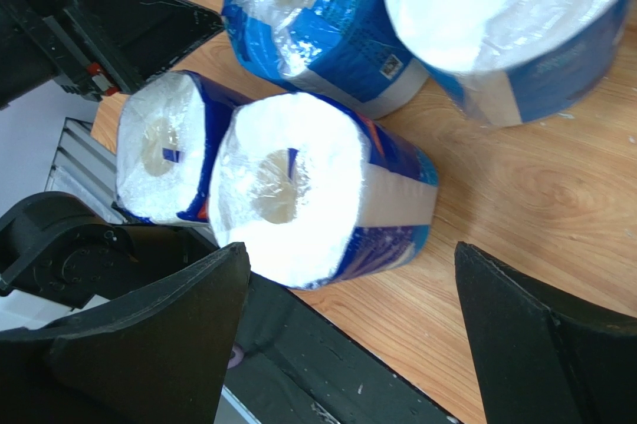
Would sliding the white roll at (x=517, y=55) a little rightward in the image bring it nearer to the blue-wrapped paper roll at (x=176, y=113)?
No
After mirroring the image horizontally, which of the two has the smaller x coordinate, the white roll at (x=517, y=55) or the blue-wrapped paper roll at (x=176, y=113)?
The white roll
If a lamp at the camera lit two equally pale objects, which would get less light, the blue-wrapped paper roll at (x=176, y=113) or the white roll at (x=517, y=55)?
The blue-wrapped paper roll
